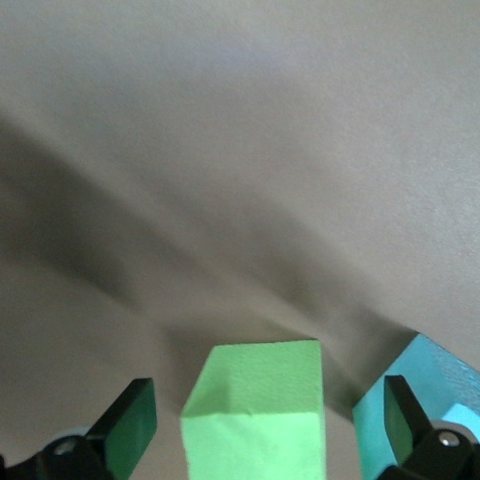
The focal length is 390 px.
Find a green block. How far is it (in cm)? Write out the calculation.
Location: (258, 404)
Edge pixels: (183, 410), (324, 410)
Size in the image = 324 - 183 = 141 px
Actual size ≈ 6.1 cm
Distance = focal length × actual size / size in the image = 390 × 6.1 / 141 = 16.9 cm
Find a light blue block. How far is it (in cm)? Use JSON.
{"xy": [455, 400], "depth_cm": 15.7}
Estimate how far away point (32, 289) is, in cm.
21.6
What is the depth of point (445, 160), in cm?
18.7
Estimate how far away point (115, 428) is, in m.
0.115
